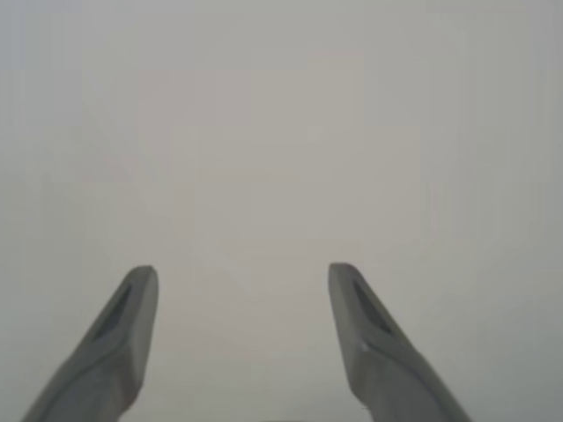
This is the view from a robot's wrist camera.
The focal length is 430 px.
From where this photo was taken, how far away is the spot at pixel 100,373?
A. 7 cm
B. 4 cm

A

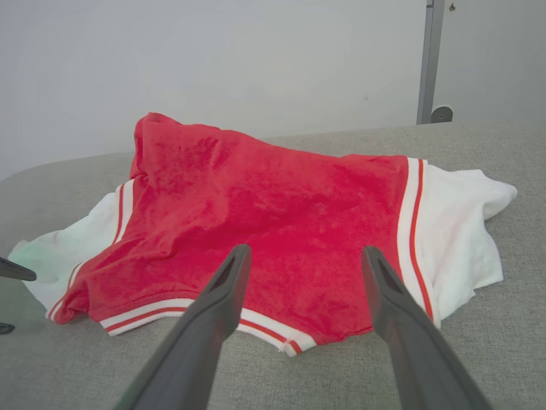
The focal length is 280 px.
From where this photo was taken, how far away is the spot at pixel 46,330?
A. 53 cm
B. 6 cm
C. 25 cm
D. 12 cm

C

